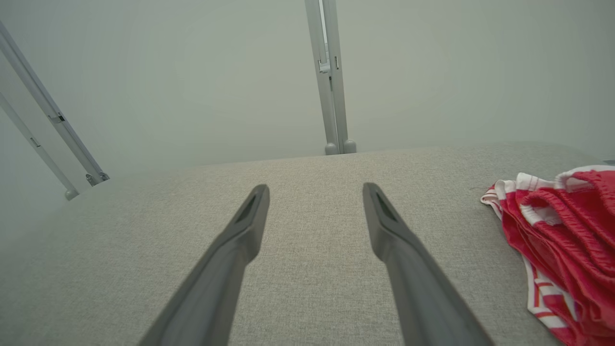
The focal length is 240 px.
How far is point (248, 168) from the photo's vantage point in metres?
0.453

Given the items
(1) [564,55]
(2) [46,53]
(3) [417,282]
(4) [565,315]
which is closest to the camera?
(3) [417,282]

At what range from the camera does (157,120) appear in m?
0.777

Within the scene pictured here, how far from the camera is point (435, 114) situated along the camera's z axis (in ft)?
2.186

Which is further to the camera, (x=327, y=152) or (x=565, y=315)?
(x=327, y=152)

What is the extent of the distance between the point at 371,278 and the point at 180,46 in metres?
0.747

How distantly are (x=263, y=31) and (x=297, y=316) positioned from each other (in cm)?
65.4

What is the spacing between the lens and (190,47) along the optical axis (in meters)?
0.651

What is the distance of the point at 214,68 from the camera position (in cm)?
67.6

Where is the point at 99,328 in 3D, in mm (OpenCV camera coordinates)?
(-212, 159, 230)

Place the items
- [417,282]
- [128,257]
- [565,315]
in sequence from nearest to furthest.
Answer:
[417,282] → [565,315] → [128,257]

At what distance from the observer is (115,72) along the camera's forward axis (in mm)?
703

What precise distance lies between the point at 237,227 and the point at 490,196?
29.6cm

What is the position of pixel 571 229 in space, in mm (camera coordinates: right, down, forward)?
(205, 44, 174)

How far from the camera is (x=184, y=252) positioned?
0.966 feet

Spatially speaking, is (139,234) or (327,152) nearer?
(139,234)

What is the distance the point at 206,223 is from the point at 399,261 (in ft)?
1.022

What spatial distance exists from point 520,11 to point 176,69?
0.895 m

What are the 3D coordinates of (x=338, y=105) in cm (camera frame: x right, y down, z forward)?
(9.2, -19.6, 69.2)

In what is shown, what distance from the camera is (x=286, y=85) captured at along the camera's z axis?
683mm

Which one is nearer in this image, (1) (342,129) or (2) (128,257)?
(2) (128,257)

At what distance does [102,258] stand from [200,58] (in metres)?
0.563

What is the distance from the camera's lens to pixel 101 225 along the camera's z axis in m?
0.378
